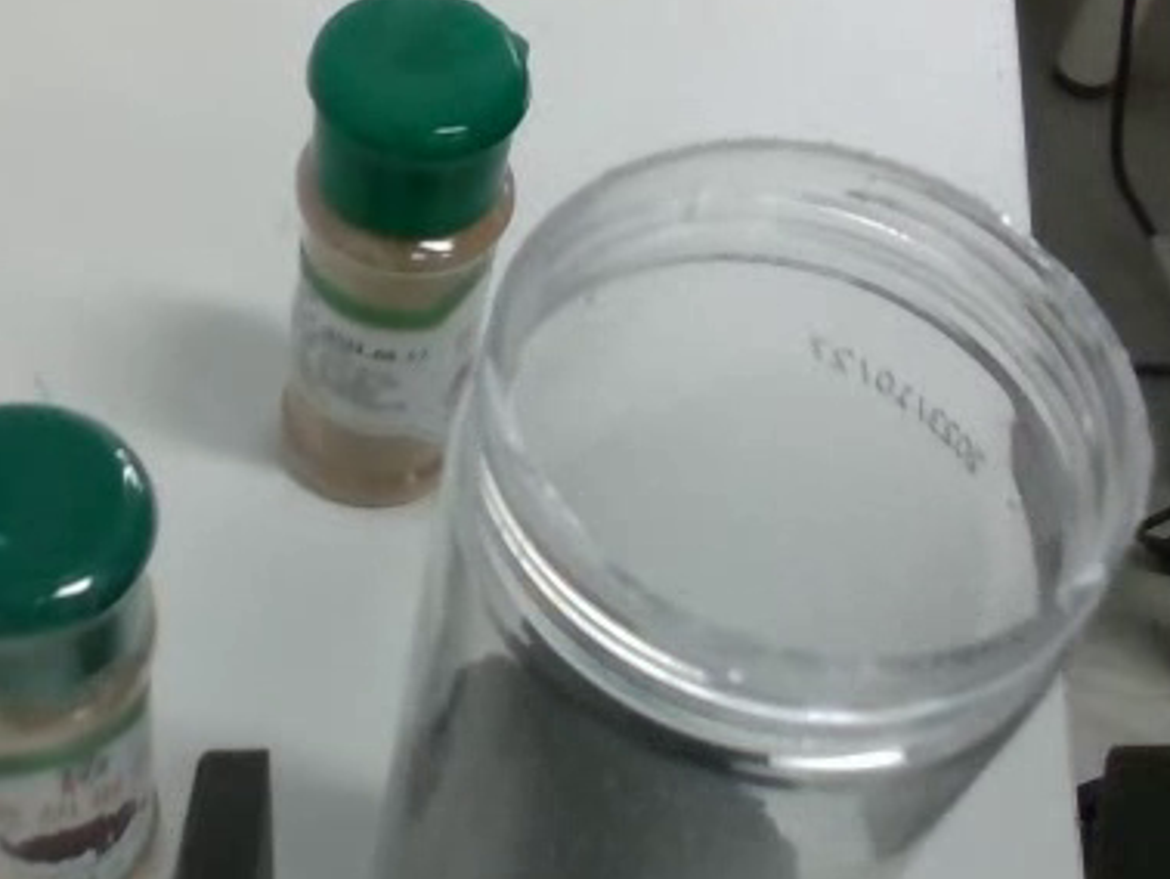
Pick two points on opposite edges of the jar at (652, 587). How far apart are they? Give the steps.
Actual size ≈ 5.9 cm
Opposite edges: (443, 487), (998, 755)
Size in the image = √((998 - 443)² + (755 - 487)²) = 616 px
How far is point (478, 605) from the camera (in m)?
0.180
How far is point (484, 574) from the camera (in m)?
0.176
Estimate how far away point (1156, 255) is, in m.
1.171
